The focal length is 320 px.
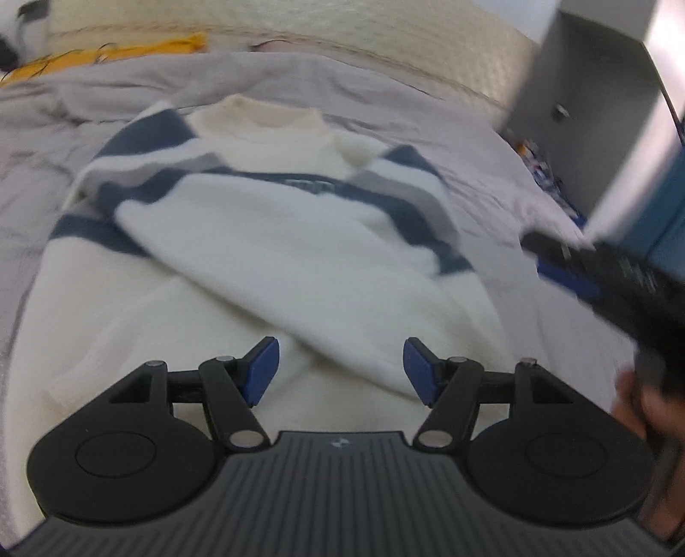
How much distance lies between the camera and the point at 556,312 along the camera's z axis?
42.5 cm

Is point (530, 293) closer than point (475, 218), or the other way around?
point (530, 293)

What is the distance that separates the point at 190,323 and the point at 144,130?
29.6 centimetres

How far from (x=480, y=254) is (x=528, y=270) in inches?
4.44

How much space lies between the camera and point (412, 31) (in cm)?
83.5

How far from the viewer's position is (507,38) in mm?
906

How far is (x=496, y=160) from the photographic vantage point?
826 millimetres

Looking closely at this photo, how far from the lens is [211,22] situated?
2.145 ft

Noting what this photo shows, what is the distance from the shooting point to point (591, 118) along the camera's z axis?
110.6 centimetres

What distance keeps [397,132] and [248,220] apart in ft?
1.820

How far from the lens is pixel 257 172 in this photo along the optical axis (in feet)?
1.298

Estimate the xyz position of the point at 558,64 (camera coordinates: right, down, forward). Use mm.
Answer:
(980, -967, 1027)

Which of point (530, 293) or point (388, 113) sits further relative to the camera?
point (388, 113)

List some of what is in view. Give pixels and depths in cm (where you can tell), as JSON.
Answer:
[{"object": "yellow cloth", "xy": [111, 50], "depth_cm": 56.0}, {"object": "grey bedsheet", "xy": [50, 128]}, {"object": "cream sweater", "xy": [274, 256], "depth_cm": 26.2}, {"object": "grey cabinet", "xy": [599, 93]}]

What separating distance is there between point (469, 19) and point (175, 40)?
970mm

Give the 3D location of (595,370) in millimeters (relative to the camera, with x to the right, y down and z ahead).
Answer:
(358, 139, 352)

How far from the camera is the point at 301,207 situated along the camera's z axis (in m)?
0.296

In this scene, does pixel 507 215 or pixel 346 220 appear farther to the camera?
pixel 507 215
